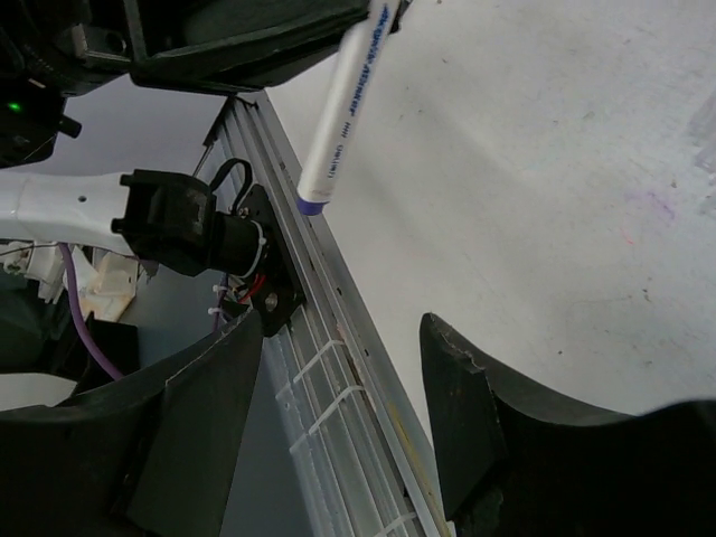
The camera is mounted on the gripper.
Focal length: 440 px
I need to know: is the spot at pixel (177, 298) over 100 cm from the camera? Answer in JSON.
=> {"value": false}
Which is the more distant of the spot at pixel (611, 198) and the spot at pixel (373, 68)? Answer in JSON.
=> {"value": "spot at pixel (611, 198)"}
From where this photo was taken, how far away is the spot at pixel (207, 87)? Give it in cm. No need to be exact. Answer in JSON.
=> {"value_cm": 18}
Work out how far the spot at pixel (24, 37) is from the camera's viewpoint. Give it in cm. No need to be exact. Answer in JSON.
=> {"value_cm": 20}
The spot at pixel (207, 87) is how far from the spot at pixel (649, 233)? Give it in cm. No need to be exact. Answer in JSON.
=> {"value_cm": 22}
Depth of the spot at pixel (649, 233) from the viewer? Give it in cm. No need to be exact. Answer in JSON.
=> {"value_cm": 22}
distance from camera to the spot at pixel (666, 399)? Give it in cm. No need to be exact. Answer in JSON.
=> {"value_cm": 20}
